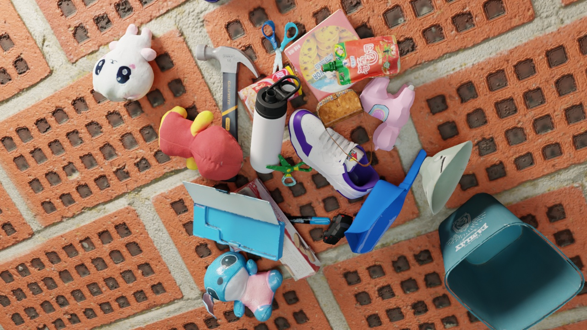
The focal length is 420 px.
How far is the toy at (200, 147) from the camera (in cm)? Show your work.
Endpoints: (162, 117), (241, 167)
True span ≈ 20.7 cm
Apparent span = √((241 - 162)² + (167 - 117)²) = 93 px
Distance from the camera = focal length × true span / apparent span = 420 × 20.7 / 93 = 93.5 cm
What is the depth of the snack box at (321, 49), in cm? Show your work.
Endpoints: (302, 77), (359, 36)
True span ≈ 14.6 cm
Apparent span = √((359 - 302)² + (77 - 36)²) = 70 px
Distance from the camera = focal length × true span / apparent span = 420 × 14.6 / 70 = 87.6 cm
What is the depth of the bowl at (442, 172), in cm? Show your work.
Endpoints: (470, 141), (431, 212)
True span ≈ 17.1 cm
Apparent span = √((470 - 431)² + (212 - 141)²) = 81 px
Distance from the camera = focal length × true span / apparent span = 420 × 17.1 / 81 = 88.7 cm
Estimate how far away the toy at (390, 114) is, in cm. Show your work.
Endpoints: (386, 77), (386, 151)
True span ≈ 15.7 cm
Apparent span = 151 - 77 = 74 px
Distance from the camera = focal length × true span / apparent span = 420 × 15.7 / 74 = 89.1 cm
